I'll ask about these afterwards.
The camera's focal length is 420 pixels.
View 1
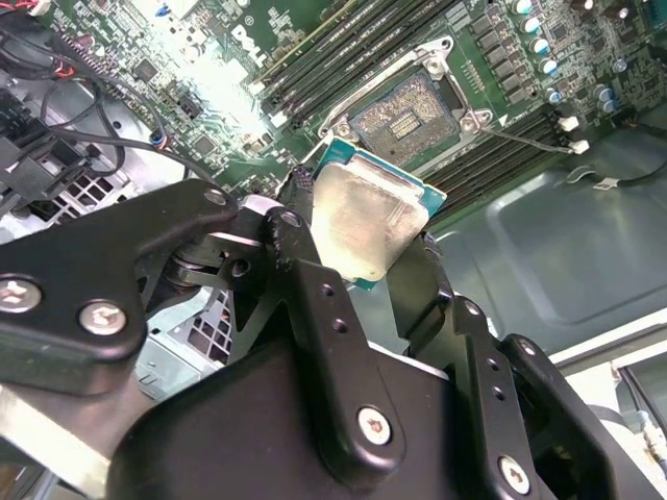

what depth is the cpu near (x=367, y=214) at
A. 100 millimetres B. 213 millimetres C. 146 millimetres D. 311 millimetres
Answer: C. 146 millimetres
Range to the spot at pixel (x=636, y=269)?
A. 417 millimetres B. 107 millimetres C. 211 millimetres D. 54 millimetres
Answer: C. 211 millimetres
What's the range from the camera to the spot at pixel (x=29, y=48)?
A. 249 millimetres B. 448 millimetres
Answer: A. 249 millimetres
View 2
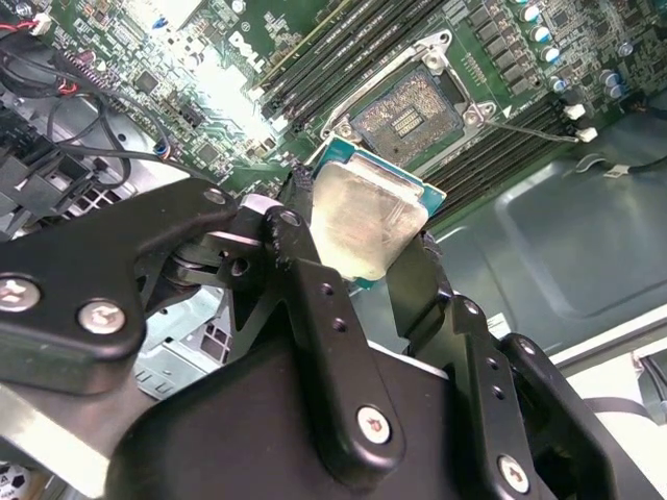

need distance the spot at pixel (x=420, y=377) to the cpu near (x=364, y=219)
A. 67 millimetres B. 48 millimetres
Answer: A. 67 millimetres
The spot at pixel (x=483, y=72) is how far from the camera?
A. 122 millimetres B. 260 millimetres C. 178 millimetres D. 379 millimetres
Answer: B. 260 millimetres
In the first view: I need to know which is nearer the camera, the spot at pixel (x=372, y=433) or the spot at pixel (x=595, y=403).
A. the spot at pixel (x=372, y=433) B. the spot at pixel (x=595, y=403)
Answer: A. the spot at pixel (x=372, y=433)
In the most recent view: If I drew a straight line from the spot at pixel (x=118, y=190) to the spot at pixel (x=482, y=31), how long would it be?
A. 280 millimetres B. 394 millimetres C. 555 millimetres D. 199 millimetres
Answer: A. 280 millimetres
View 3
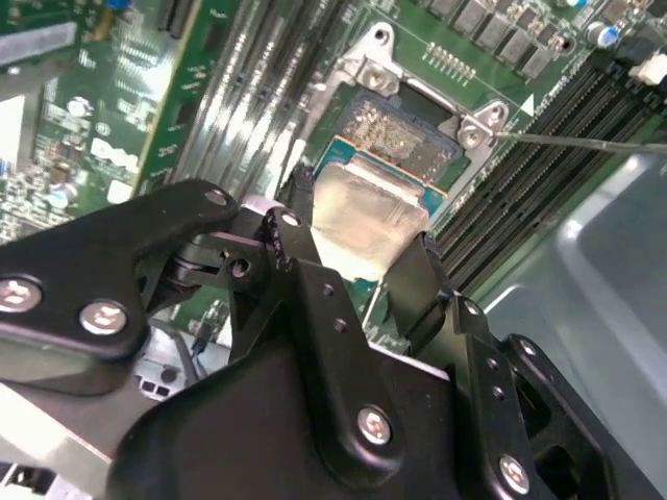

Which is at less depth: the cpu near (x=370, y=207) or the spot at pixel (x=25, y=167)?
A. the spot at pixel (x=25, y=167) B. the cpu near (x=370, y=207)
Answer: B. the cpu near (x=370, y=207)
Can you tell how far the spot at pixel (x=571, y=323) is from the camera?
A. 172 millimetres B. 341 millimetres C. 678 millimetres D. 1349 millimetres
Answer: A. 172 millimetres
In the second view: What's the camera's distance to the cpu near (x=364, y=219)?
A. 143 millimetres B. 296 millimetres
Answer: A. 143 millimetres
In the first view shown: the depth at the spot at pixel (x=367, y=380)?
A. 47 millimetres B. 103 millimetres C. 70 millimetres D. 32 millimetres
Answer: C. 70 millimetres
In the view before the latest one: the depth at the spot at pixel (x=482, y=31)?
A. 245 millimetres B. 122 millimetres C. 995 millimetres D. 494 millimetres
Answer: A. 245 millimetres
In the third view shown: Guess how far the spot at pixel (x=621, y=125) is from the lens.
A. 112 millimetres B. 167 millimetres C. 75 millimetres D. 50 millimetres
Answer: B. 167 millimetres
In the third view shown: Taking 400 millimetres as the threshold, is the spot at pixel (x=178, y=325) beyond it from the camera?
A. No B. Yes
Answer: A. No
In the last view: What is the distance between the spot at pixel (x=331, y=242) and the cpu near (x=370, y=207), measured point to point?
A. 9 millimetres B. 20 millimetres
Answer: B. 20 millimetres
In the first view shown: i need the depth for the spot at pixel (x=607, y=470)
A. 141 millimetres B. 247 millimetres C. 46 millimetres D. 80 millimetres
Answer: D. 80 millimetres
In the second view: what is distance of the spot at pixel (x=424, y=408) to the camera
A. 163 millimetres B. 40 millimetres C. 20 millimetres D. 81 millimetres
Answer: D. 81 millimetres
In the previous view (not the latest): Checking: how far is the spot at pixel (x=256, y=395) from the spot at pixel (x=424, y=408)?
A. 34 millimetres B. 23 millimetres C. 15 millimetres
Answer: A. 34 millimetres
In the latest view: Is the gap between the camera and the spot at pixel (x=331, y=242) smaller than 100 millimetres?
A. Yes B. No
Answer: B. No
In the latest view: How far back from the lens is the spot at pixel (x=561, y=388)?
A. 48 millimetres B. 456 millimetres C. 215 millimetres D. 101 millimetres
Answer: D. 101 millimetres
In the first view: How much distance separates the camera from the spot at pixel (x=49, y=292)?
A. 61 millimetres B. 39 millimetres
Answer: A. 61 millimetres
